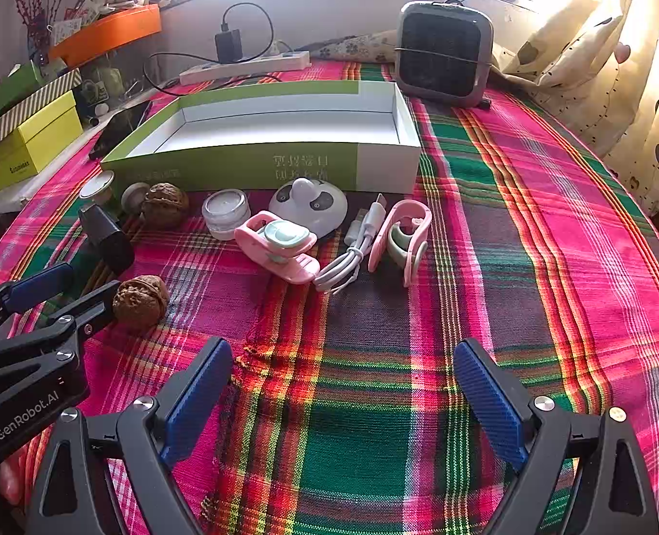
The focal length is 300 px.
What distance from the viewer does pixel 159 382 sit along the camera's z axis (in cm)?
10.8

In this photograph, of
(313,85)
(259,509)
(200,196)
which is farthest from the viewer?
(313,85)

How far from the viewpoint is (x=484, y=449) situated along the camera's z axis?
86 millimetres

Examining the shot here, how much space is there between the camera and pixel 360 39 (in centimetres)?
43.9

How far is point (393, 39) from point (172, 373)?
1.896 feet

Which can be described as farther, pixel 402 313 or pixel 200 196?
pixel 200 196

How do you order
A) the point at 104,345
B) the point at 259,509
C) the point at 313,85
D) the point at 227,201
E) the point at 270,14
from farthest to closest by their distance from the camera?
the point at 270,14 > the point at 313,85 > the point at 227,201 > the point at 104,345 > the point at 259,509

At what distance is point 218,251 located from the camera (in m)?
0.157

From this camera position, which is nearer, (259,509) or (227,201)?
(259,509)

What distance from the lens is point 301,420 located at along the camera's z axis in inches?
3.92

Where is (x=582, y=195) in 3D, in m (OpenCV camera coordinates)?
(0.229, -0.064, 0.190)

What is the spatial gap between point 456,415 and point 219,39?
0.625 meters

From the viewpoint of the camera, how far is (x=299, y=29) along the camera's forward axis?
471mm

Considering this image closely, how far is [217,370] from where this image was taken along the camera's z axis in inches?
3.78

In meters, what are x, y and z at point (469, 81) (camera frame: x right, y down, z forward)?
(0.159, -0.213, 0.265)

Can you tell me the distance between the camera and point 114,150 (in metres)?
0.191

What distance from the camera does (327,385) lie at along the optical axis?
108mm

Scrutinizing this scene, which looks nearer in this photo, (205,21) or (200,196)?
(200,196)

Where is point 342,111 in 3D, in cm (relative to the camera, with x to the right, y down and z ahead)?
(1.2, -15.7, 27.1)

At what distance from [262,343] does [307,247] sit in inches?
1.77

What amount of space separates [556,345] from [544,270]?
0.158ft

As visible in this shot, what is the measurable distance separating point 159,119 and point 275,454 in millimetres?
309

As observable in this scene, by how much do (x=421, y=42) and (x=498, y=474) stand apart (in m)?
0.390
